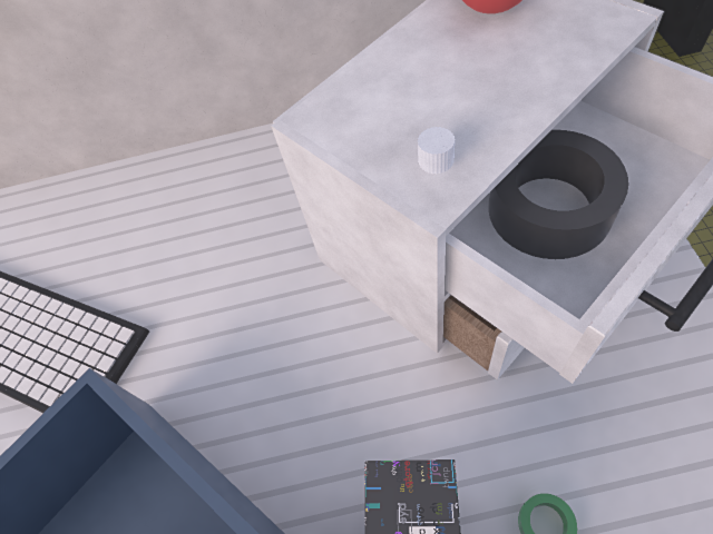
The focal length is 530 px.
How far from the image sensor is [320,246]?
0.616m

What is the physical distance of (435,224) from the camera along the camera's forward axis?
1.277 feet

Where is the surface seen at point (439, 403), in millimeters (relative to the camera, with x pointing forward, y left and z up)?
(550, -87, -143)

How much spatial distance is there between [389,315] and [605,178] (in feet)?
0.881

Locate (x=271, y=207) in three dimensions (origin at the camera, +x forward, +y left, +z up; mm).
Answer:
(715, 116, 81)

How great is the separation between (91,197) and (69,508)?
0.428 metres

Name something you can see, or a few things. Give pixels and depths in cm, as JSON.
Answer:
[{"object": "cap", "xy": [436, 150], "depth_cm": 39.7}]

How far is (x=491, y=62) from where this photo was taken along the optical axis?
0.471 meters

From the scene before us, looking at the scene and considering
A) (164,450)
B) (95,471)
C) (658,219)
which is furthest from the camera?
(95,471)

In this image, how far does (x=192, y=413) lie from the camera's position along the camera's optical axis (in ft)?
1.902

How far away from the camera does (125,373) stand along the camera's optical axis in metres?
0.615

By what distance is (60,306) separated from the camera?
65.8 cm

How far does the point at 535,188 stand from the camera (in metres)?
0.525

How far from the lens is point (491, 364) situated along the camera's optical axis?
0.523 metres

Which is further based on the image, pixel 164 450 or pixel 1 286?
pixel 1 286

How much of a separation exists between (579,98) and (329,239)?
278 millimetres

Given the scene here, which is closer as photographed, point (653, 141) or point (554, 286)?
point (554, 286)

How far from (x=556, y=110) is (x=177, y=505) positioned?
51.4 centimetres
